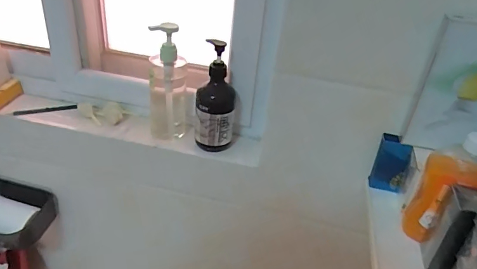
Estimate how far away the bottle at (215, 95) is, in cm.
69.3
